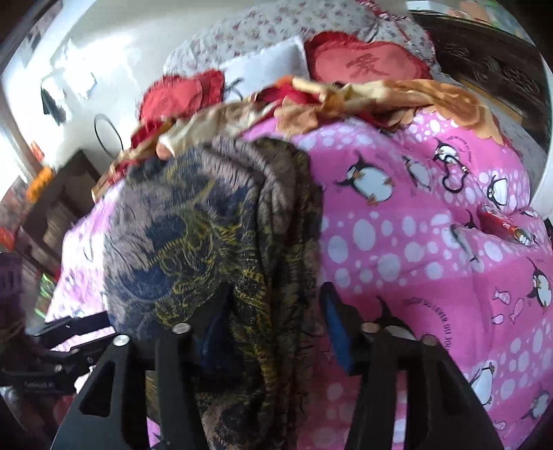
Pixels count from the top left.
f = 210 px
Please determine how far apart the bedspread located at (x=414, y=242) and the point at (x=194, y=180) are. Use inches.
Approx. 7.4 inches.
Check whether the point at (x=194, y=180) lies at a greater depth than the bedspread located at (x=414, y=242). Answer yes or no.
Yes.
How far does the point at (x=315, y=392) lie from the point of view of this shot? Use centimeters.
Approx. 11.4 centimeters.
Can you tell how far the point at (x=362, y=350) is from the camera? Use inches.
Approx. 2.6 inches.
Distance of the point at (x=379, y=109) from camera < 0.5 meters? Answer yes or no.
Yes.
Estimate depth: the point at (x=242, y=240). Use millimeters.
Approx. 129 millimeters.
